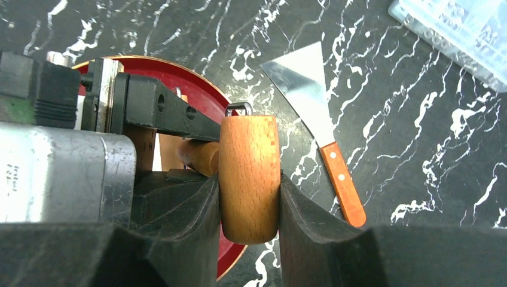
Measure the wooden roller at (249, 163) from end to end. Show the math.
Actual size ≈ 5.8 cm
Edges: (249, 115), (249, 244)
Size in pixels = 244 - 115 = 129 px
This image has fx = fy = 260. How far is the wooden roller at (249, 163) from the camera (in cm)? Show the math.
Depth = focal length * actual size / size in pixels = 260 * 5.8 / 129 = 11.7 cm
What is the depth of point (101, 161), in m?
0.061
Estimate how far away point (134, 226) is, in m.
0.113
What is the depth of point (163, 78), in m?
0.313
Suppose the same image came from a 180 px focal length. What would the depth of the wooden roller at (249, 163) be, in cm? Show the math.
Depth = focal length * actual size / size in pixels = 180 * 5.8 / 129 = 8.1 cm
